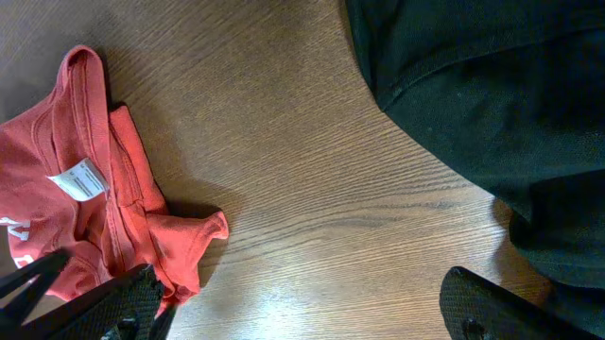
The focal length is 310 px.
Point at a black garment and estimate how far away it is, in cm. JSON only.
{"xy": [482, 67], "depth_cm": 15.6}
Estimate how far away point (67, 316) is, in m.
0.061
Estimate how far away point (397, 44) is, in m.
0.168
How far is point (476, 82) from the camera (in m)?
0.156
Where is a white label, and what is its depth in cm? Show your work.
Position in the image: (80, 180)
Edges: (64, 190), (100, 172)
Span in the image = √((100 - 64)² + (190 - 172)²) = 40 px
Physical span ≈ 3.5 cm
Depth = focal length × physical span / span in the image = 310 × 3.5 / 40 = 27.1 cm
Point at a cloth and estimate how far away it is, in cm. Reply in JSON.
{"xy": [118, 231], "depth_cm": 27.2}
